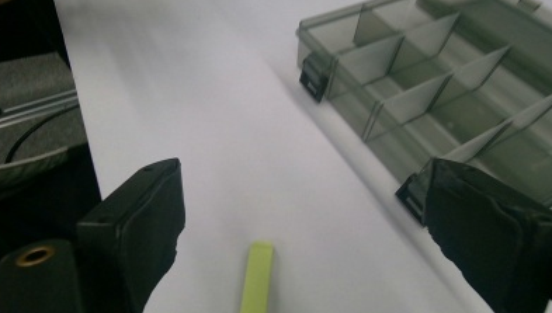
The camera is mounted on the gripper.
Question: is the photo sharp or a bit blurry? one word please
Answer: blurry

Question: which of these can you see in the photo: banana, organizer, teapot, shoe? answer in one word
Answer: organizer

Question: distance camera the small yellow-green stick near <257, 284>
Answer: 16.4 centimeters.

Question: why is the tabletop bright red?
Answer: the tabletop isn't red, it's a pale white or light grey.

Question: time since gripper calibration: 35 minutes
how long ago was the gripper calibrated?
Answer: 35 minutes ago

